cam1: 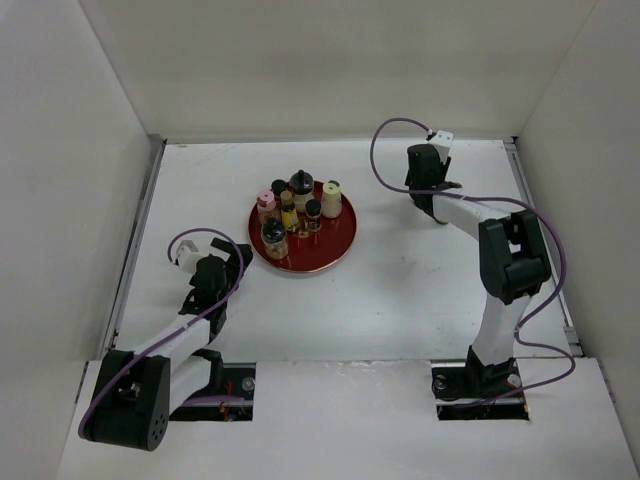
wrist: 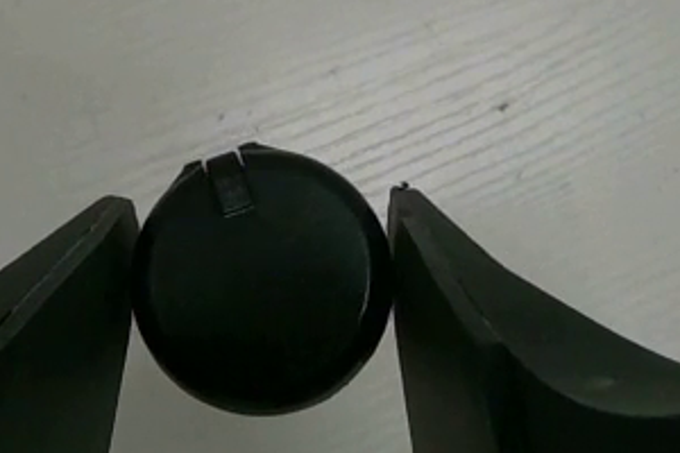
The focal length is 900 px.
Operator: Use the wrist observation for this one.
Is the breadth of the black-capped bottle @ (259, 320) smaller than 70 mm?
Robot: yes
